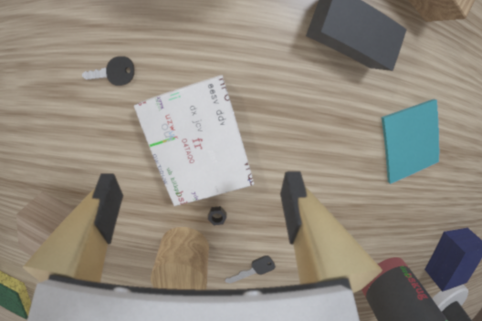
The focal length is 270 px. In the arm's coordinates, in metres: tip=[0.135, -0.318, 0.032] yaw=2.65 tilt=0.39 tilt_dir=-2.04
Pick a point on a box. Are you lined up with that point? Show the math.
Box: at (195, 140)
Where the gripper would land: (205, 146)
Gap right in the image ≈ -0.006 m
Gap up in the image ≈ 0.003 m
Image right, in the arm's axes = (cos(yaw), sin(yaw)) = (cos(2.65), sin(2.65)) = (-0.882, 0.472)
Image up, in the arm's axes = (-sin(yaw), cos(yaw)) = (-0.472, -0.882)
Move = gap right × image right + gap up × image up = -0.006 × (-0.882, 0.472) + 0.003 × (-0.472, -0.882) = (0.004, -0.005) m
Goal = tip + move = (0.135, -0.318) + (0.004, -0.005) = (0.139, -0.323) m
Distance to move = √(0.004² + (-0.005)²) = 0.006 m
Lined up (within 0.02 m)? 0.006 < 0.02, so yes
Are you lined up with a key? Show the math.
Key: at (114, 71)
Where the gripper would land: (205, 146)
Gap right in the image ≈ -0.062 m
Gap up in the image ≈ 0.047 m
Image right, in the arm's axes = (cos(yaw), sin(yaw)) = (cos(2.65), sin(2.65)) = (-0.882, 0.472)
Image up, in the arm's axes = (-sin(yaw), cos(yaw)) = (-0.472, -0.882)
Move = gap right × image right + gap up × image up = -0.062 × (-0.882, 0.472) + 0.047 × (-0.472, -0.882) = (0.033, -0.071) m
Goal = tip + move = (0.135, -0.318) + (0.033, -0.071) = (0.168, -0.389) m
Distance to move = √(0.033² + (-0.071)²) = 0.078 m
Lined up (within 0.02 m)? 0.078 ≥ 0.02, so no
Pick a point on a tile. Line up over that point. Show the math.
Tile: at (411, 139)
Where the gripper would land: (205, 146)
Gap right in the image ≈ 0.162 m
Gap up in the image ≈ 0.001 m
Image right, in the arm's axes = (cos(yaw), sin(yaw)) = (cos(2.65), sin(2.65)) = (-0.882, 0.472)
Image up, in the arm's axes = (-sin(yaw), cos(yaw)) = (-0.472, -0.882)
Move = gap right × image right + gap up × image up = 0.162 × (-0.882, 0.472) + 0.001 × (-0.472, -0.882) = (-0.143, 0.076) m
Goal = tip + move = (0.135, -0.318) + (-0.143, 0.076) = (-0.008, -0.242) m
Distance to move = √((-0.143)² + 0.076²) = 0.162 m
Lined up before the move (within 0.02 m)? 0.162 ≥ 0.02, so no
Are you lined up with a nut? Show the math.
Nut: at (216, 220)
Where the gripper would land: (205, 146)
Gap right in the image ≈ 0.005 m
Gap up in the image ≈ -0.065 m
Image right, in the arm's axes = (cos(yaw), sin(yaw)) = (cos(2.65), sin(2.65)) = (-0.882, 0.472)
Image up, in the arm's axes = (-sin(yaw), cos(yaw)) = (-0.472, -0.882)
Move = gap right × image right + gap up × image up = 0.005 × (-0.882, 0.472) + (-0.065) × (-0.472, -0.882) = (0.026, 0.060) m
Goal = tip + move = (0.135, -0.318) + (0.026, 0.060) = (0.161, -0.258) m
Distance to move = √(0.026² + 0.060²) = 0.065 m
Lined up (within 0.02 m)? 0.065 ≥ 0.02, so no
